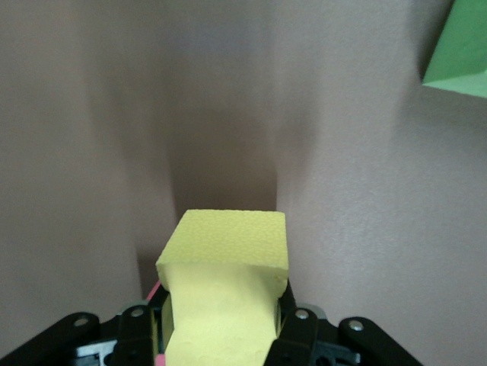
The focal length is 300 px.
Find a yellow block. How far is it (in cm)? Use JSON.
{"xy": [222, 264], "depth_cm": 12.8}
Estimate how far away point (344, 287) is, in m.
0.208
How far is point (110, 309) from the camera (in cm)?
24.8
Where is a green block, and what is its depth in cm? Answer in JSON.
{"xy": [457, 69], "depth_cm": 12.7}
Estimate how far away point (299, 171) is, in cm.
18.8
